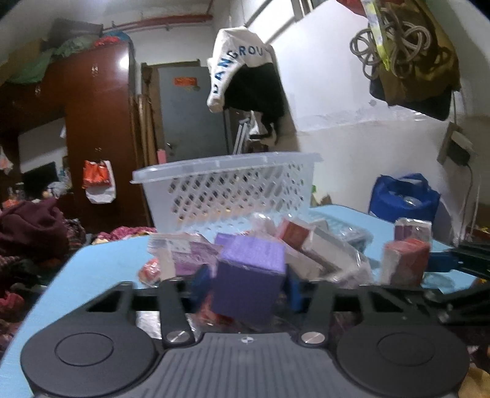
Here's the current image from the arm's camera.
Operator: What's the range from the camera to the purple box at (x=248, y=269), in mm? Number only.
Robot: 119
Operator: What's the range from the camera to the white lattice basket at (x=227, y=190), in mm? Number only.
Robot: 300
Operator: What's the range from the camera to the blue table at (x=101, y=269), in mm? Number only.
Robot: 283
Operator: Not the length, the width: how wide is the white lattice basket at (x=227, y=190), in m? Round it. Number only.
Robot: 0.09
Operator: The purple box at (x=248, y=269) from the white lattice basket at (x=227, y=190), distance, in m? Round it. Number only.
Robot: 0.19
